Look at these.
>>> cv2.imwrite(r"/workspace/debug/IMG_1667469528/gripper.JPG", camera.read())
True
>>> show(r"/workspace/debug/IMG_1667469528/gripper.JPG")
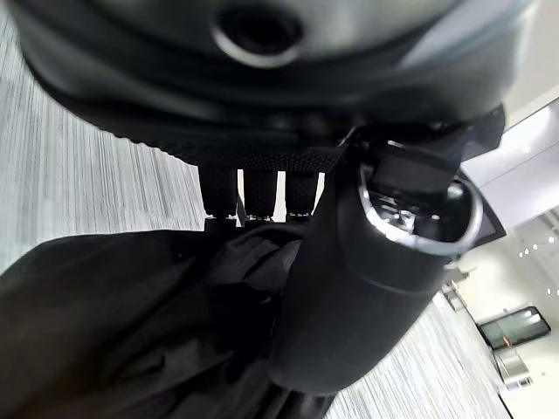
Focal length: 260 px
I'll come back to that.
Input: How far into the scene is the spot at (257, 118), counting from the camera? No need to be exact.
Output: 6 centimetres
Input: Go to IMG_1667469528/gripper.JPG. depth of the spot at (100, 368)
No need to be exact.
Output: 9 centimetres
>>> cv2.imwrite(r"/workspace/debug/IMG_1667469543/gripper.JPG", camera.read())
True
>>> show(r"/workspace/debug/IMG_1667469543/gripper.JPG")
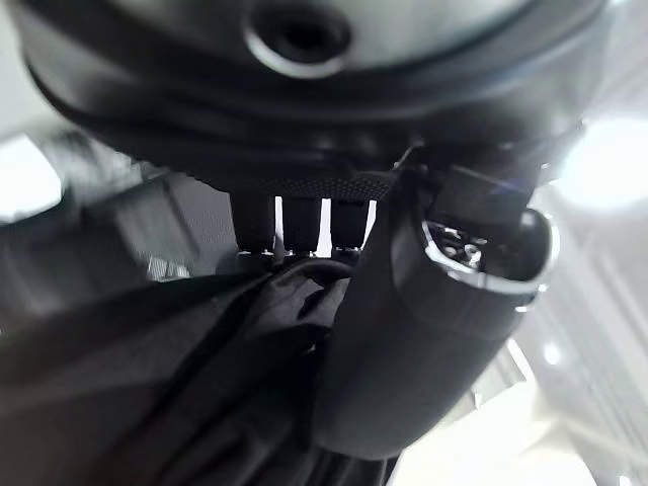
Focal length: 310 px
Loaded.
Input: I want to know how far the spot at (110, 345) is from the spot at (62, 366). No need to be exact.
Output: 1 centimetre
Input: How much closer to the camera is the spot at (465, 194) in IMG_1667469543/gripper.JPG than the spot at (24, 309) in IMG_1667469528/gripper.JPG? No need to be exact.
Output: 4 centimetres
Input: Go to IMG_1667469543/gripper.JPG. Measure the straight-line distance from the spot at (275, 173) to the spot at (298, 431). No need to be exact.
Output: 8 centimetres
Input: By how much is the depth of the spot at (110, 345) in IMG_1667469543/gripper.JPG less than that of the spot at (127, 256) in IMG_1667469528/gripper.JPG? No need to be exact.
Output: 3 centimetres
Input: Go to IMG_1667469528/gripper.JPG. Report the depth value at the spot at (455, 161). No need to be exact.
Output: 7 centimetres
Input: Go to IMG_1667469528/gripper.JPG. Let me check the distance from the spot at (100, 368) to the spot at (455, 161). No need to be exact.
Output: 13 centimetres
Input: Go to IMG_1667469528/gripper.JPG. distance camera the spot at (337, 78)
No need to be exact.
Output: 5 centimetres
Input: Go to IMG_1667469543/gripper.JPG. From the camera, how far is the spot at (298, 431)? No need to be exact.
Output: 10 centimetres
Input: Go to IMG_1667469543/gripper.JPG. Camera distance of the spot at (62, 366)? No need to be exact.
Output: 8 centimetres
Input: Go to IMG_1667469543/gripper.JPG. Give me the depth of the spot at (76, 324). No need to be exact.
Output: 9 centimetres
